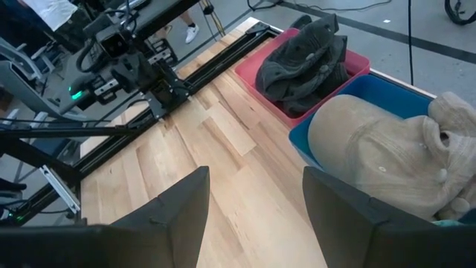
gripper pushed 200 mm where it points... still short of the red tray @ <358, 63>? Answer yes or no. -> yes
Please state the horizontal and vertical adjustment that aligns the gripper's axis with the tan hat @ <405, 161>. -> 202 mm right; 79 mm down
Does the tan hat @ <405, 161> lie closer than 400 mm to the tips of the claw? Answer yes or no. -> yes
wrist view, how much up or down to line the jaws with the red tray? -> 24 mm up
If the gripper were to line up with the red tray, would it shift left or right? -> right
